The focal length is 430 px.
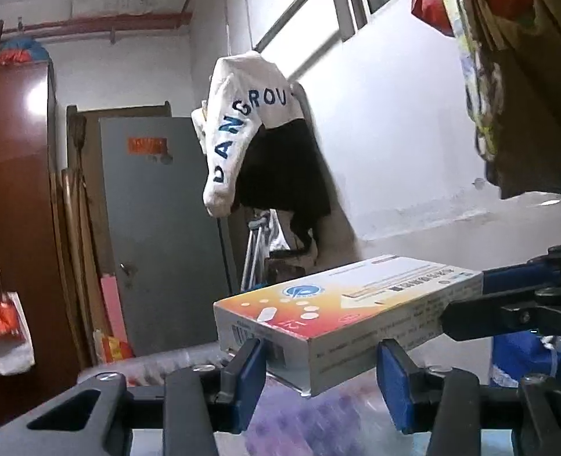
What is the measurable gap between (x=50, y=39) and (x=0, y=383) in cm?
233.7

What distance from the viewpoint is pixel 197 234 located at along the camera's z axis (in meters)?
2.805

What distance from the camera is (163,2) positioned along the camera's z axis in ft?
9.589

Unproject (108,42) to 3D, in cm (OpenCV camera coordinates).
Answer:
(-131.8, -139.6, 288.0)

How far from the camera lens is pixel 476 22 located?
61.8cm

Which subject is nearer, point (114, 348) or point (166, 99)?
point (114, 348)

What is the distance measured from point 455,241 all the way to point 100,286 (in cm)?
220.3

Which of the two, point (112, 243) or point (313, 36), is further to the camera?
point (112, 243)

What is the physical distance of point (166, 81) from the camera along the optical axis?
3031mm

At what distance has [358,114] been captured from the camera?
136.0cm

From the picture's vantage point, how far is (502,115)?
0.568m

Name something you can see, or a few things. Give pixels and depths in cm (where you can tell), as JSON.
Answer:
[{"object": "flat medicine box", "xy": [344, 313]}, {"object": "grey door", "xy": [158, 233], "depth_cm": 268.5}]

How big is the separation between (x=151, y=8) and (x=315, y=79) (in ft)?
6.756

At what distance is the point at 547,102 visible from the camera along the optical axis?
1.880 feet

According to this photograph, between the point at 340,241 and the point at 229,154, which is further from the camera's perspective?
the point at 340,241

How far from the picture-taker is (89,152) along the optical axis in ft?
8.801

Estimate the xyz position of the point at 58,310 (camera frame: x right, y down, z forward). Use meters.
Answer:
(-1.215, 0.427, 2.106)

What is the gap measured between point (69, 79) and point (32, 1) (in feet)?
2.464
